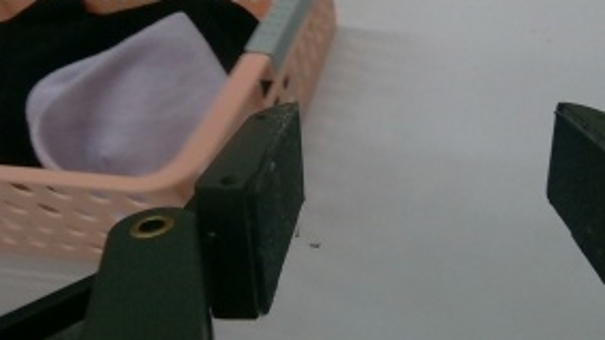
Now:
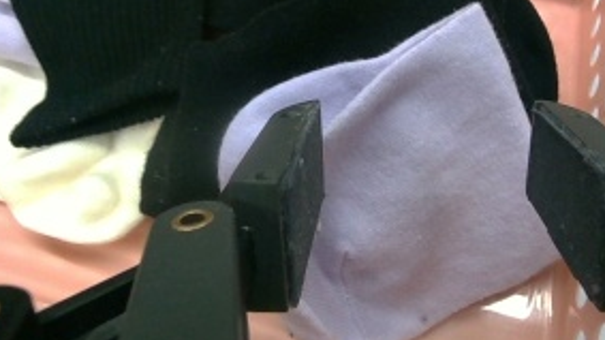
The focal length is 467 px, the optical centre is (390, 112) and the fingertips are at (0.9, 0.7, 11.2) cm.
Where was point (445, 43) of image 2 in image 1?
[157, 33]
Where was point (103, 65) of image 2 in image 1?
out of view
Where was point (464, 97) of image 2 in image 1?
[177, 62]
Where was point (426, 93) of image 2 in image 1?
[149, 61]
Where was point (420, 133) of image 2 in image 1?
[148, 84]
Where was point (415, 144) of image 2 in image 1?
[146, 90]
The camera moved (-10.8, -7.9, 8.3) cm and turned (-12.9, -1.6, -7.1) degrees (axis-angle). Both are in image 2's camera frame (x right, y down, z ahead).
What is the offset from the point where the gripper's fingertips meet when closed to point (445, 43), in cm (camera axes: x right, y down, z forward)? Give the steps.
Same point in image 1: (157, 33)
Lens distortion: small
Corrected for the turn = (157, 33) rotated by (12.9, 1.6, 7.1) degrees = (176, -109)
Shift in x = 176 − 445 = -269 px
Pixels from centre = 176 − 390 = -214 px
Depth = (focal length × move right − pixels from centre × move ahead) ÷ shift = (467 × (-10.8) − (-214) × 8.3) ÷ (-269) = (-5043.6 − (-1776.2)) ÷ (-269) = -3267.4 ÷ (-269) = 12.1 cm
Right of the camera = (x − centre x) × depth ÷ focal length = (445 − 390) × 12.1 ÷ 467 = 1.4 cm
Down from the camera = (y − centre y) × depth ÷ focal length = (43 − 112) × 12.1 ÷ 467 = -1.8 cm
Offset = (right, down, depth) − fingertips = (1.4, -1.8, 12.1) − (0.9, 0.7, 11.2) = (0.5, -2.5, 0.9) cm
Between the fingers? no
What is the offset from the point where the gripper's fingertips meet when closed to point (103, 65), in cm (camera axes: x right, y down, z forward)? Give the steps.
Same point in image 1: out of view, so can't triangulate
Estimated depth ≈ 17.9 cm
Right of the camera = (x − centre x) × depth ÷ focal length = (103 − 390) × 17.9 ÷ 467 = -11.0 cm
Down from the camera = (y − centre y) × depth ÷ focal length = (65 − 112) × 17.9 ÷ 467 = -1.8 cm
Offset = (right, down, depth) − fingertips = (-11.0, -1.8, 17.9) − (0.9, 0.7, 11.2) = (-11.9, -2.5, 6.7) cm
Between the fingers? no
